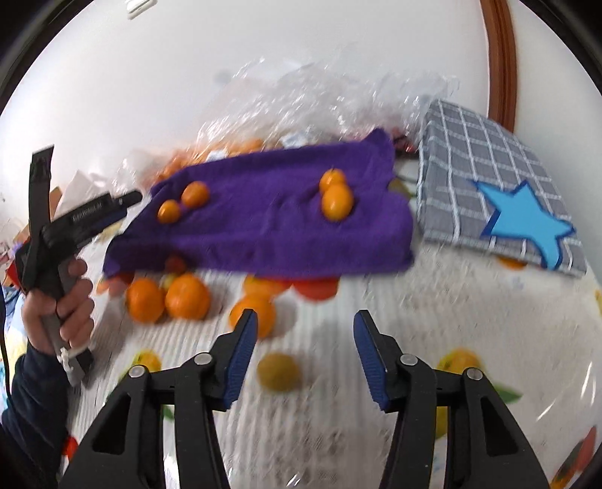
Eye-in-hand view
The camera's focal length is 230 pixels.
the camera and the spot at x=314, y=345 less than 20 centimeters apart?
yes
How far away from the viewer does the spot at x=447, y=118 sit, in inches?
10.9
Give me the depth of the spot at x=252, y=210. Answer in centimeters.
27.7
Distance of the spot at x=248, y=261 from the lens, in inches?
7.8
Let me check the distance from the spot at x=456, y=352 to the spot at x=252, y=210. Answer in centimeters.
25.9
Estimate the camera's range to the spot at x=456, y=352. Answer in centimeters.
12.8
